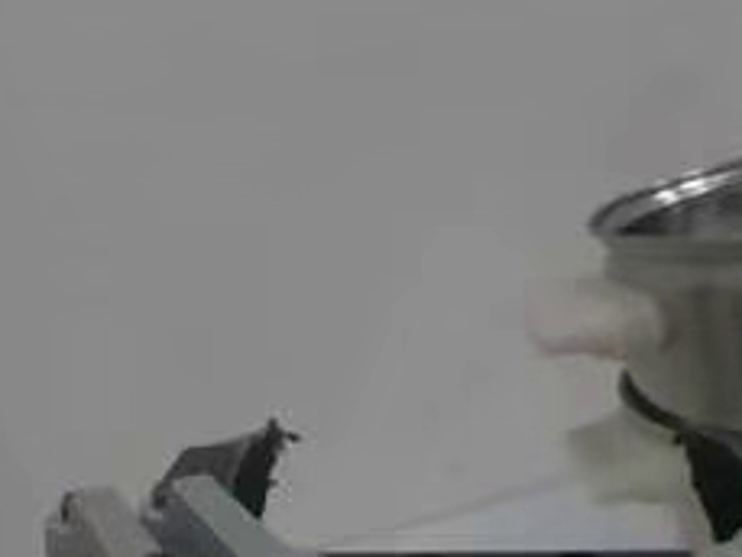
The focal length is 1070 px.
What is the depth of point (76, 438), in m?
0.701
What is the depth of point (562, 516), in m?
0.705
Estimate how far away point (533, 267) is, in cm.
73.5
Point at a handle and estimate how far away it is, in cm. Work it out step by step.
Pixel: (597, 318)
Edges: (526, 311), (665, 324)
Size in the image = sqrt((665 - 526)^2 + (324 - 311)^2) = 140 px
Physical size: about 5.5 cm
Distance = focal length * physical size / size in the image = 1070 * 5.5 / 140 = 42.0 cm
